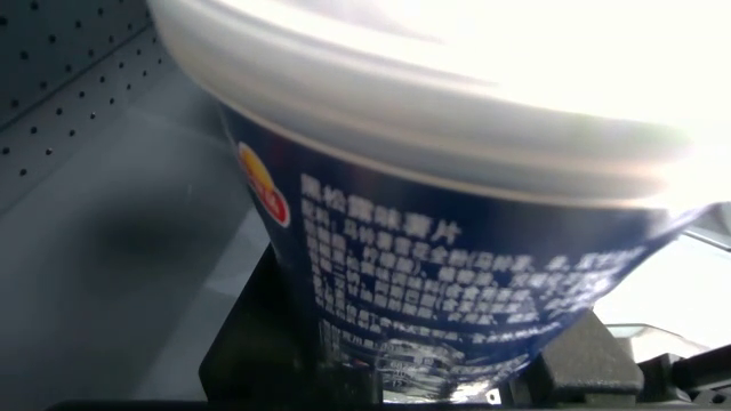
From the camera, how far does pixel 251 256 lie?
293 millimetres
